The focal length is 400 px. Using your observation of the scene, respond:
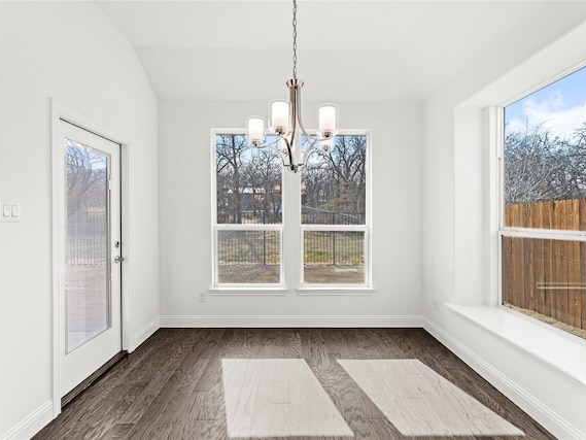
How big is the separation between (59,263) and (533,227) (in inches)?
135

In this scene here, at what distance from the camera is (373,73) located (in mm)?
4166

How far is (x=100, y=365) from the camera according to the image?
3.34 meters

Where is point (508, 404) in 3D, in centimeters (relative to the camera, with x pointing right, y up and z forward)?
(145, -124, 266)

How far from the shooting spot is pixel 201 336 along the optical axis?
422 centimetres

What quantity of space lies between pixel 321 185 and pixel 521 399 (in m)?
2.81

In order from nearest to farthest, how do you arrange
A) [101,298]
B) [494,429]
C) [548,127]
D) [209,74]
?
1. [494,429]
2. [548,127]
3. [101,298]
4. [209,74]

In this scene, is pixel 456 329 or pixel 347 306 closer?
pixel 456 329

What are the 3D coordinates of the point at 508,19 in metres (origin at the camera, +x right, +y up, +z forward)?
(1.48, 1.38, 2.72)

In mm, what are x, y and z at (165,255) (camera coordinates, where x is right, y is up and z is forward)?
(-1445, -396, 4533)

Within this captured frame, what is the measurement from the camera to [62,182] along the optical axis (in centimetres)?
272

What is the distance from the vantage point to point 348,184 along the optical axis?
15.1ft

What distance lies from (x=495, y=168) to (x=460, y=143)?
380 millimetres

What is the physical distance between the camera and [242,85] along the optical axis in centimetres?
428

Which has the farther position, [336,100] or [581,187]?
[336,100]

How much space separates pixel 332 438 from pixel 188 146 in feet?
11.0

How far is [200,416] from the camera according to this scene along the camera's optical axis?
2.56m

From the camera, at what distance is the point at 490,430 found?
2338mm

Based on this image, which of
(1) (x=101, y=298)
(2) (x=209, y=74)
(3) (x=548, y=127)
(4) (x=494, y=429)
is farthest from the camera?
(2) (x=209, y=74)

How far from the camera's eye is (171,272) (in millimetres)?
4540

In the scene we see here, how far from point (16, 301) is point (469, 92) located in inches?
143

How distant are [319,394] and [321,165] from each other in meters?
2.57
